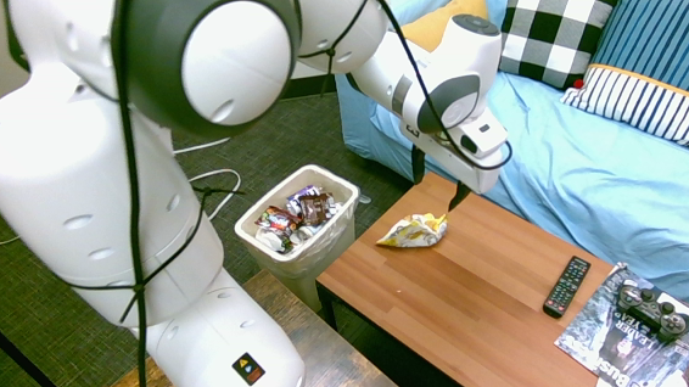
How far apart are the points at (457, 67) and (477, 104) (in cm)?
10.2
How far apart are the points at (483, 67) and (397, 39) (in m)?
0.124
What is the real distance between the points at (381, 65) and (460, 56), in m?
0.105
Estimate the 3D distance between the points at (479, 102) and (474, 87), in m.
0.075
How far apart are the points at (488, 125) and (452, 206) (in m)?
0.186
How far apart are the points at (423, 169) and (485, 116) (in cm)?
19.0
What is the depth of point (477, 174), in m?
0.757
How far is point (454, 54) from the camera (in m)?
0.617
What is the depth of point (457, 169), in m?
0.791
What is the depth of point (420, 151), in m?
0.857
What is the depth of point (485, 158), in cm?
72.8
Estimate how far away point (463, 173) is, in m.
0.783
